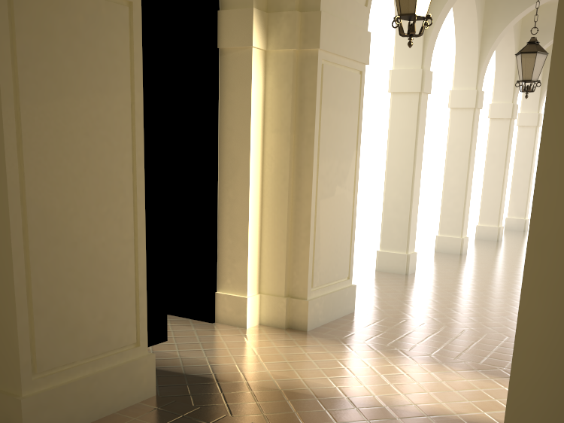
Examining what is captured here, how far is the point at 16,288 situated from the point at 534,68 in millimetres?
8428

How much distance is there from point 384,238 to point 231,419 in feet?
28.2

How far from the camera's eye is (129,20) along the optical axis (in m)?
5.85

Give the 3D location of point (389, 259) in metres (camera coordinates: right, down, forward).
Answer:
(2.23, 0.99, 13.71)

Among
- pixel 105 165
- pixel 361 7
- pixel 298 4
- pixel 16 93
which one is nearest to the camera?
pixel 16 93

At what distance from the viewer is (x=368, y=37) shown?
31.6ft

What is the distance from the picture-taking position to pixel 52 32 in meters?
5.15

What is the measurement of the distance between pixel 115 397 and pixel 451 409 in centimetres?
315

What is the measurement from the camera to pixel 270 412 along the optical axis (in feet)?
19.2

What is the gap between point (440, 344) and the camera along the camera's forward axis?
8.36 meters

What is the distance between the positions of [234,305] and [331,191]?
80.5 inches

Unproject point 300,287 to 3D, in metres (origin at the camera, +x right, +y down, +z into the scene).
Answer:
(0.25, 1.01, 8.85)

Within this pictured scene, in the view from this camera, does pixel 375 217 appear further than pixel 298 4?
Yes

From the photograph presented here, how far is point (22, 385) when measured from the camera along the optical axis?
4976 millimetres

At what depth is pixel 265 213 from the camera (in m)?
8.97

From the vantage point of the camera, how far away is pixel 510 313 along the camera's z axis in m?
10.3

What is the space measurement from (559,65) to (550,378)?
1.37 metres

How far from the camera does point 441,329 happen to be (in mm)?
9145

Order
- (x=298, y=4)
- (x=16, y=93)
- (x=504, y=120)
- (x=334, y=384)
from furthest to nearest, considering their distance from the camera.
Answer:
(x=504, y=120)
(x=298, y=4)
(x=334, y=384)
(x=16, y=93)

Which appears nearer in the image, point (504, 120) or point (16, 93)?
point (16, 93)

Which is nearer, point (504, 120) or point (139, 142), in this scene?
point (139, 142)

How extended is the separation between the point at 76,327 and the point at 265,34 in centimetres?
479

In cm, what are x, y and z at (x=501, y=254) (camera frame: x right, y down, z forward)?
(571, 111, 1707)
